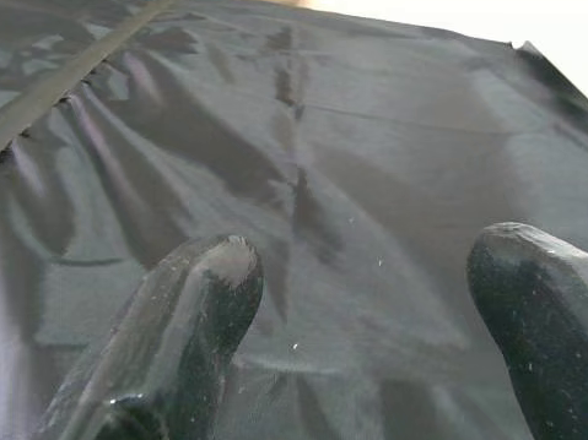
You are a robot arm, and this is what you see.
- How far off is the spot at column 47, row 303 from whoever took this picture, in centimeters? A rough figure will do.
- 14 cm.
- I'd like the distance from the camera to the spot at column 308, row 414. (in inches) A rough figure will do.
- 5 in.
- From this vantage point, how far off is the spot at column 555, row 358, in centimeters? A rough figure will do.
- 7 cm.
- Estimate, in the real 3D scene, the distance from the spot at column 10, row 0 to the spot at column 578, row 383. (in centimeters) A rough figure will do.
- 44 cm.
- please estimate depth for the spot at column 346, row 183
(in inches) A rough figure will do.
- 9 in.
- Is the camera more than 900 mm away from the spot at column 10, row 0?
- No.
